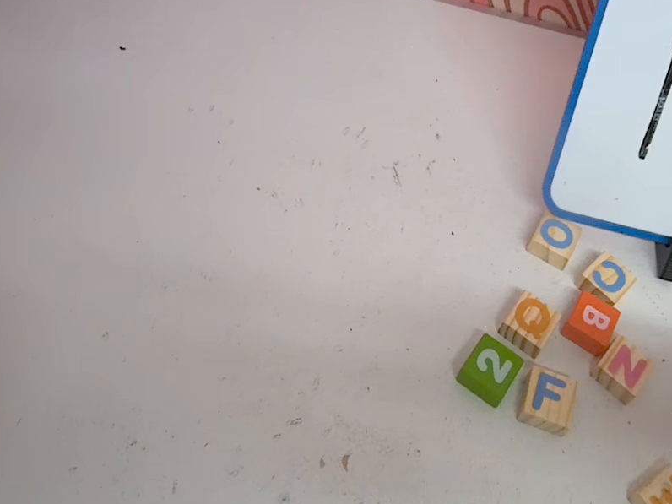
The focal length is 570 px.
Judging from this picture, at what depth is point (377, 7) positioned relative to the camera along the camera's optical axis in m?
0.528

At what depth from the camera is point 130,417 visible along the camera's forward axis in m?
0.323

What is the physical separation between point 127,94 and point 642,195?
1.211ft

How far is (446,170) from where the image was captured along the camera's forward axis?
0.426 meters

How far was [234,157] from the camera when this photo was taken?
0.425m

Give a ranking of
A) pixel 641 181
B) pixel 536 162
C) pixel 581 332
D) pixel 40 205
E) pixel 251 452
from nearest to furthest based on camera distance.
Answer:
pixel 251 452 < pixel 581 332 < pixel 641 181 < pixel 40 205 < pixel 536 162

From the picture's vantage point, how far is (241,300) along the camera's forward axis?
0.362m

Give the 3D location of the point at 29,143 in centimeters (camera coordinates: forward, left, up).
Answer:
(42.4, 18.8, 6.2)

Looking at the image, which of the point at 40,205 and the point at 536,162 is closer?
the point at 40,205

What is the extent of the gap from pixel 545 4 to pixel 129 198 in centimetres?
42.0

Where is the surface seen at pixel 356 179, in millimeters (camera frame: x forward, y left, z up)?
(419, -19, 47)

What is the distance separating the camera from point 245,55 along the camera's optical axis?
1.586ft

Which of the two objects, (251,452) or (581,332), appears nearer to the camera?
(251,452)

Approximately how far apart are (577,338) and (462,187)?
5.39 inches

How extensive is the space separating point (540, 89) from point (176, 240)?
0.318m

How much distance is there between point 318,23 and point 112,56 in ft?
0.518

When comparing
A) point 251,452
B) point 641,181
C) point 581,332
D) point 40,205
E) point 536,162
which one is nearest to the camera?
point 251,452

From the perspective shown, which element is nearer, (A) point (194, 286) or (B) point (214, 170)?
(A) point (194, 286)

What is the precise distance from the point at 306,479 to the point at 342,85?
290 mm

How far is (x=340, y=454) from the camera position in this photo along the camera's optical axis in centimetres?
31.0

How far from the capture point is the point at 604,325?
339 millimetres

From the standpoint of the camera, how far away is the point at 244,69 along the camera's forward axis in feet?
1.555

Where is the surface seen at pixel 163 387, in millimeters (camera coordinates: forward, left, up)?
(332, 89, -71)
